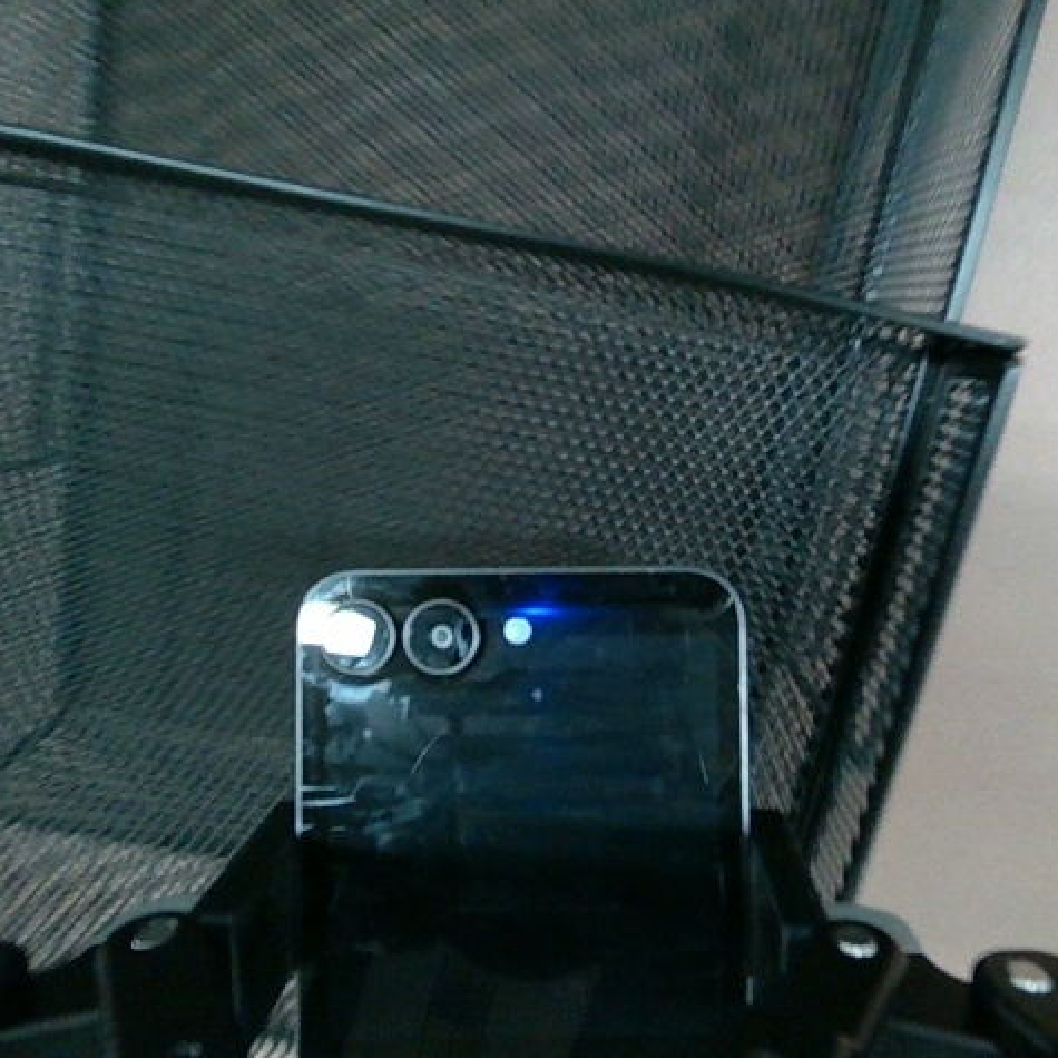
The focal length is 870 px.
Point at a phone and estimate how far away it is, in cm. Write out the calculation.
Position in the image: (526, 811)
Opposite edges: (297, 814), (749, 811)
Size in the image = √((749 − 297)² + (814 − 811)²) = 452 px
Actual size ≈ 7.3 cm
Distance from the camera = focal length × actual size ÷ size in the image = 870 × 7.3 ÷ 452 = 14.1 cm
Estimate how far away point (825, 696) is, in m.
0.196
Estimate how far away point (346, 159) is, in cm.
27.3
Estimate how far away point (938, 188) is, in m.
0.193
